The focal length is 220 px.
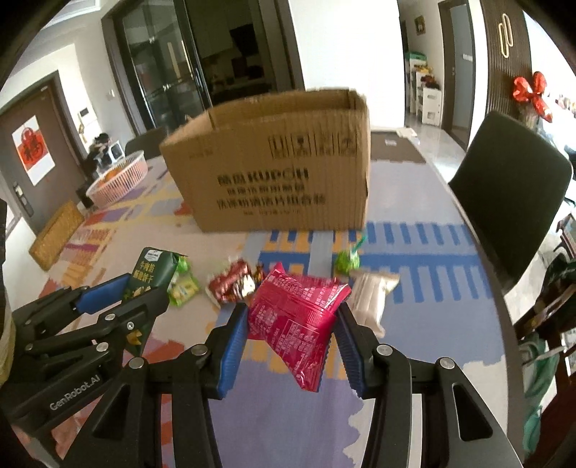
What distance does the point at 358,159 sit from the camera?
18.9cm

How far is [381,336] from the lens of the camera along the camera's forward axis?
16.0cm

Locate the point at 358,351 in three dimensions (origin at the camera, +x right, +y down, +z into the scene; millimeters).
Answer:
(25, 39, 74)

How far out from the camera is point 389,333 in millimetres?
176

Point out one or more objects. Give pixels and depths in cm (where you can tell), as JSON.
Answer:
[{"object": "small yellow-green sachet", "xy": [184, 288], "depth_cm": 23.3}, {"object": "dark red wrapper", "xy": [232, 282], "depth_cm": 22.5}, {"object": "red snack packet", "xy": [295, 316], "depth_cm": 9.8}, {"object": "beige packet", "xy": [370, 298], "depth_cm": 17.5}, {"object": "dark chair", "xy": [507, 201]}]

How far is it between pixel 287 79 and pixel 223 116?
49.59 inches

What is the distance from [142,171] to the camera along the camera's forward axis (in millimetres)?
576

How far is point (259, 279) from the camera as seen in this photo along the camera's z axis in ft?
0.751

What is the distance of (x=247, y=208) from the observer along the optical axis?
0.262 metres

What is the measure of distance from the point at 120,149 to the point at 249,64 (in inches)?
90.56

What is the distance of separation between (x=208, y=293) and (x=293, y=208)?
135 mm

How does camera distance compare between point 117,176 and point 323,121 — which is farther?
point 117,176

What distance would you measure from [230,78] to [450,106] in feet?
11.005

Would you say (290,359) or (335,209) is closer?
(290,359)

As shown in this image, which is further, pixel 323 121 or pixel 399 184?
pixel 399 184

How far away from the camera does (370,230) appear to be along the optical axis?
26.4cm

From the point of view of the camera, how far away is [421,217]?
263 mm

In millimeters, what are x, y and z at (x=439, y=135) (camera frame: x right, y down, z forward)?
(1980, -1511, 2210)
